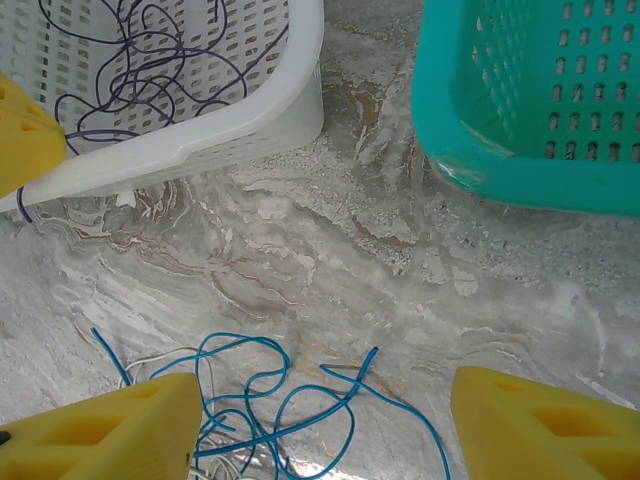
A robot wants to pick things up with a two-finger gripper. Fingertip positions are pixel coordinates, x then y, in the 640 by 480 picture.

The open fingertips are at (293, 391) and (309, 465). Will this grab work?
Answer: No

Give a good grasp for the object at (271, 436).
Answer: [[244, 416], [251, 464]]

